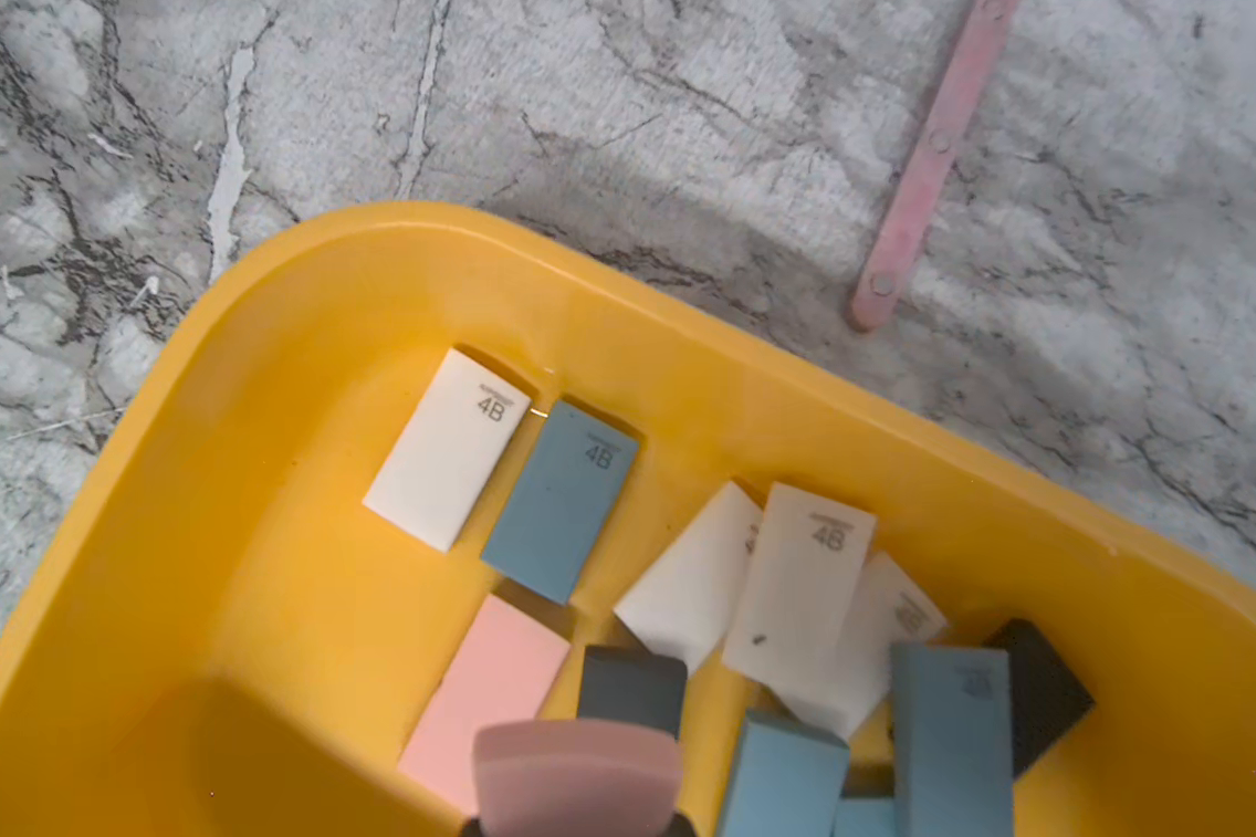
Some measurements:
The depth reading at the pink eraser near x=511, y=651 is 18.3cm.
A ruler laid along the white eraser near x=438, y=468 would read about 4.4cm.
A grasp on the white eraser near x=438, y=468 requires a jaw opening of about 2.5cm.
